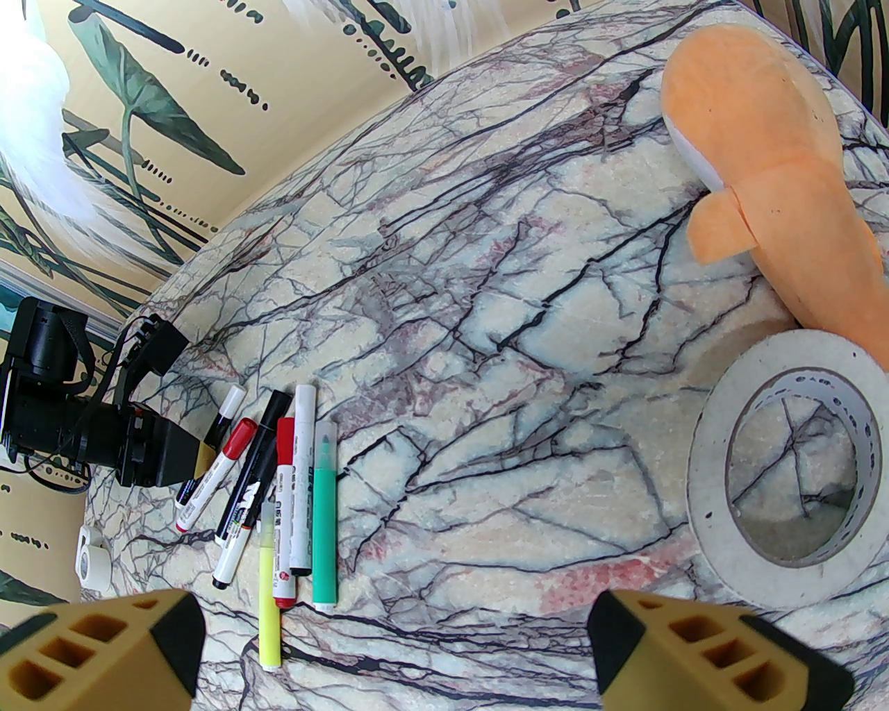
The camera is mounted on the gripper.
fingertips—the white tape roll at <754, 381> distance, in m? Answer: 0.159 m
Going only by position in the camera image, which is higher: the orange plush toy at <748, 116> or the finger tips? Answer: the orange plush toy at <748, 116>
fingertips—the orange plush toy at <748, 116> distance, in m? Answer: 0.227 m
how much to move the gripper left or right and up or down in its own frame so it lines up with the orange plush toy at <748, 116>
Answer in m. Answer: right by 0.155 m / up by 0.119 m
